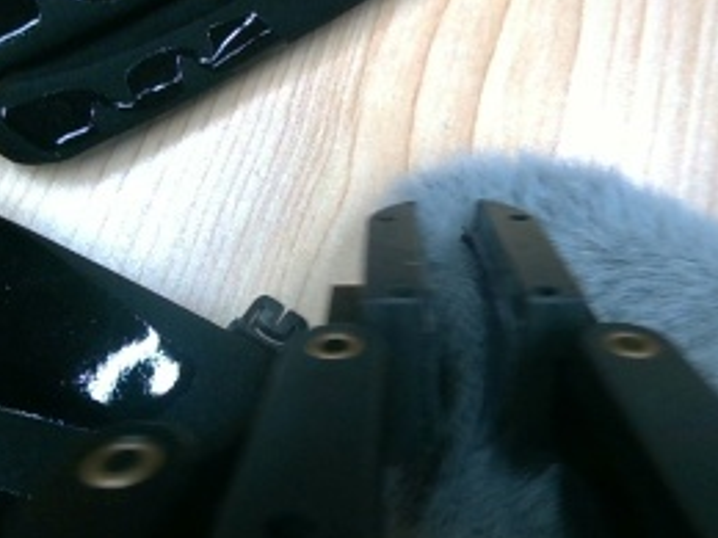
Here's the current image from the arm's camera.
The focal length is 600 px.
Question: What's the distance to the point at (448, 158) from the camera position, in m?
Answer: About 0.13 m.

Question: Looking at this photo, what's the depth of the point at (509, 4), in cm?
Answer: About 14 cm.

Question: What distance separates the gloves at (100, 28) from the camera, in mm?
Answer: About 118 mm.

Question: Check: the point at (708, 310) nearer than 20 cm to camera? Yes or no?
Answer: Yes.

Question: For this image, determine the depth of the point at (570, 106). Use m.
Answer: About 0.13 m.

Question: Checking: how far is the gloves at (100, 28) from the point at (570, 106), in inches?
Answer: About 4 in.

